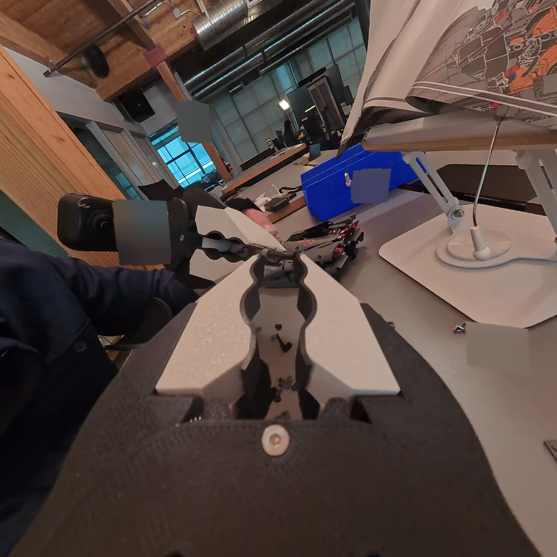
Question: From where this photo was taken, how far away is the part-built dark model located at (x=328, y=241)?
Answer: That's 37 cm.

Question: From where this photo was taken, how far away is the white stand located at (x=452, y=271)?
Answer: That's 29 cm.

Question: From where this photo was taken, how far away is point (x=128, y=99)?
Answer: That's 484 cm.

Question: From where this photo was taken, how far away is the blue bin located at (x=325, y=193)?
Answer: That's 57 cm.

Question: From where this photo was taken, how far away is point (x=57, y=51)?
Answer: That's 340 cm.

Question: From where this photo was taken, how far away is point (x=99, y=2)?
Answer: That's 312 cm.

